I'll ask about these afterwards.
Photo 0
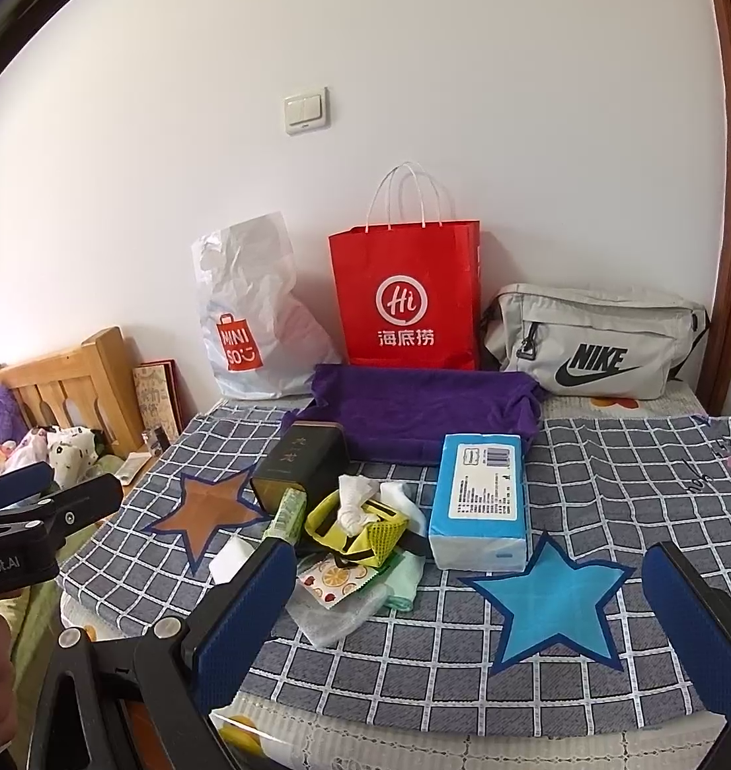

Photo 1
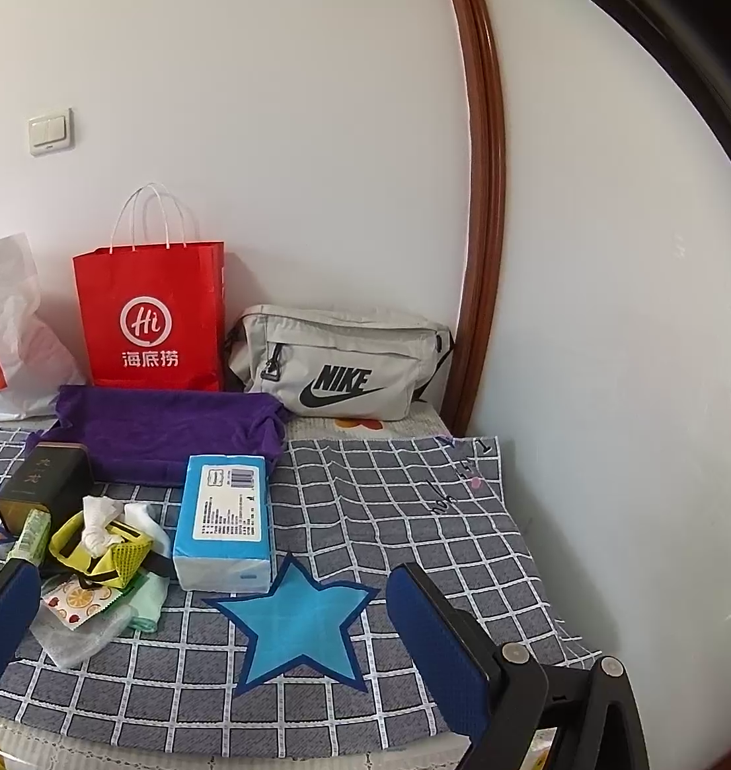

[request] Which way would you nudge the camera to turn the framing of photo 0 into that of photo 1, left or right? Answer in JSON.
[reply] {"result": "right"}
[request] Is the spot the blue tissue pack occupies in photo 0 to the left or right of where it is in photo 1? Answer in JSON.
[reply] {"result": "right"}
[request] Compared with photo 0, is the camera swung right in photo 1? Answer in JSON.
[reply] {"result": "yes"}
